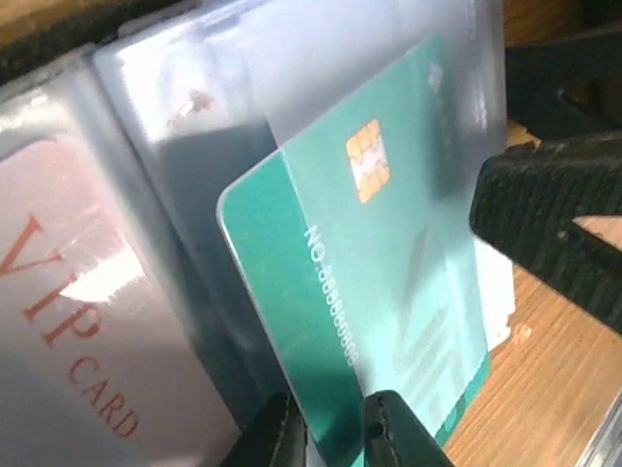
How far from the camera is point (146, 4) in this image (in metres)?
0.069

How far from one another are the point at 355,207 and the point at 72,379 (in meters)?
0.046

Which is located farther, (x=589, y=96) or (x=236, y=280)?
(x=589, y=96)

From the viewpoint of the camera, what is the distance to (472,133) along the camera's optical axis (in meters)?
0.108

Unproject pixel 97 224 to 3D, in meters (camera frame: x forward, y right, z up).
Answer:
(0.063, -0.024, 0.001)

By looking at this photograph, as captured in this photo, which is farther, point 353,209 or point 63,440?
point 353,209

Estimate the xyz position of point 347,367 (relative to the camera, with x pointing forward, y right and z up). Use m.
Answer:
(0.092, 0.006, -0.022)

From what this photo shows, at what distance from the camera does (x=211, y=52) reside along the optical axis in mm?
67

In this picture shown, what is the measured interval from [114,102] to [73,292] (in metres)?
0.021

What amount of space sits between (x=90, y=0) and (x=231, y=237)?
3.2 cm

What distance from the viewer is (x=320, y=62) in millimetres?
78

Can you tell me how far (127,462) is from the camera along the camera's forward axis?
0.072 metres

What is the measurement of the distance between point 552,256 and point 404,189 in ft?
0.088

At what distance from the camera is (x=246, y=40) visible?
0.070 metres

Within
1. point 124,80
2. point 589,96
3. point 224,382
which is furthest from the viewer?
point 589,96

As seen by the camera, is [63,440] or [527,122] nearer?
[63,440]

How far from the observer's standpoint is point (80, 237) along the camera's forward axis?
0.062 meters

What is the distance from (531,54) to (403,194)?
55mm

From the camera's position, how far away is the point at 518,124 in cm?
13.4

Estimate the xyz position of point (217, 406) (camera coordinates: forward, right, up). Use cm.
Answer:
(8.2, -1.4, -2.5)

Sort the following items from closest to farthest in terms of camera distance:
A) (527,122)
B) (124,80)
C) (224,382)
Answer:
(124,80) < (224,382) < (527,122)

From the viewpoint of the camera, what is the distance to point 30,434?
0.205ft
